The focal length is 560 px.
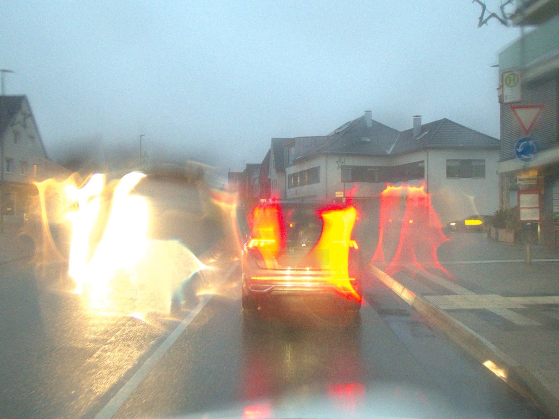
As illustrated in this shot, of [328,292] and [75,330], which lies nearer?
[75,330]

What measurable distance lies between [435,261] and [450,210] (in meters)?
41.3

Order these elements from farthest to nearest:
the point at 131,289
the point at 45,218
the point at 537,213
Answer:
the point at 45,218, the point at 537,213, the point at 131,289

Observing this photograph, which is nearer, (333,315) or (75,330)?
(75,330)

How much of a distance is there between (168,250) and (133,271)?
6.72m

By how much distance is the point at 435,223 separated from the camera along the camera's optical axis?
176 ft

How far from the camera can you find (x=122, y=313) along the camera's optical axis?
26.6 feet

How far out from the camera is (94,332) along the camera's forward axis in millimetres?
7018

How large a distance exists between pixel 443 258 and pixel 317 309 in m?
8.23

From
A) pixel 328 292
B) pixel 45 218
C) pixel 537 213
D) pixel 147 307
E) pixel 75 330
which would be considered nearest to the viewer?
pixel 75 330

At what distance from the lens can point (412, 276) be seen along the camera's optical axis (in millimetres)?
11426

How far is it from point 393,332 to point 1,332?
475 cm

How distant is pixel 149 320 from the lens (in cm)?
769

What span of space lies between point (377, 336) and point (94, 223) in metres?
23.0

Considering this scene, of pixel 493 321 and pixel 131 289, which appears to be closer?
pixel 493 321

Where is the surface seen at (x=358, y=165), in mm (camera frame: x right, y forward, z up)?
(8481, 60376, 4483)

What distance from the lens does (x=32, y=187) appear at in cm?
5810

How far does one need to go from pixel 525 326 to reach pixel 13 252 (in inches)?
587

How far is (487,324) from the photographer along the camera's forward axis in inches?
260

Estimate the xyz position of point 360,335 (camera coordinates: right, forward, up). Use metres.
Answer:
(1.00, 6.95, -1.48)

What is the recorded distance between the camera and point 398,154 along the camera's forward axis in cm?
5956

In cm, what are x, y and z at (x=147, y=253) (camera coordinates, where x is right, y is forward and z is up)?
(-413, 1778, -131)

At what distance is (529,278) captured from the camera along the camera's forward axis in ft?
34.4
